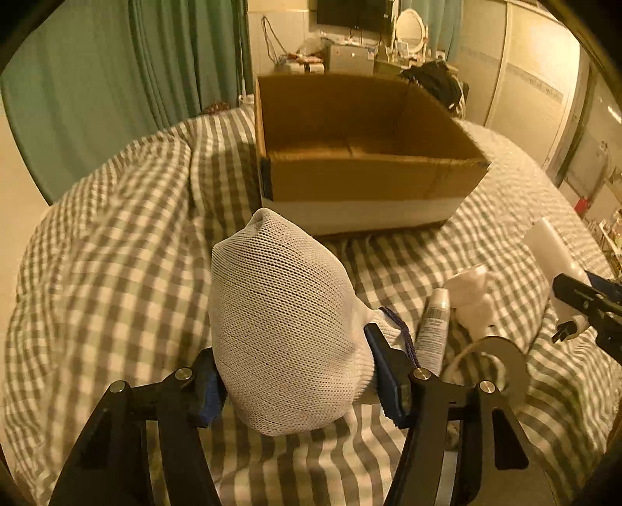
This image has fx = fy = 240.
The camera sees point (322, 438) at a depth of 13.3 cm.
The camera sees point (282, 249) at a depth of 8.2 cm.
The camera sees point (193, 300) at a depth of 16.1 cm.
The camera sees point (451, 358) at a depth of 17.3 cm.
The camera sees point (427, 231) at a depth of 25.2 cm.
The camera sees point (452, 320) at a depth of 19.2 cm.
